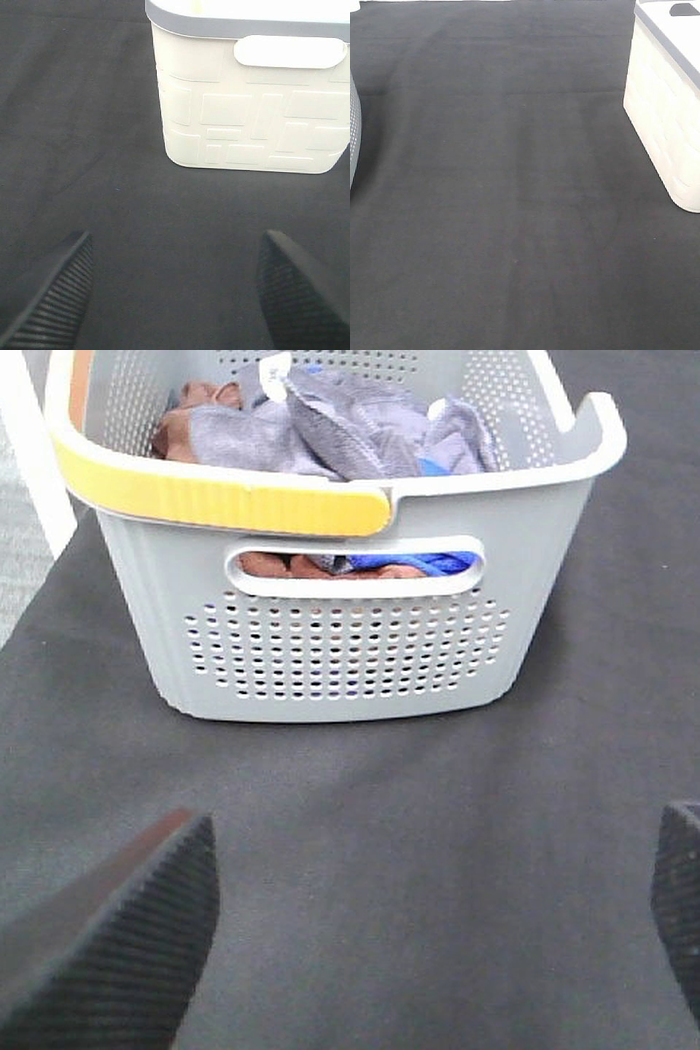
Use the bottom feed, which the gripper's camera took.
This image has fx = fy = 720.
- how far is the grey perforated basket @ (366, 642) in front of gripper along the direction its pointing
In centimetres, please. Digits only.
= 26.2
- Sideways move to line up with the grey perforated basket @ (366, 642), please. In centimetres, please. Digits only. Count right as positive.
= -3.3
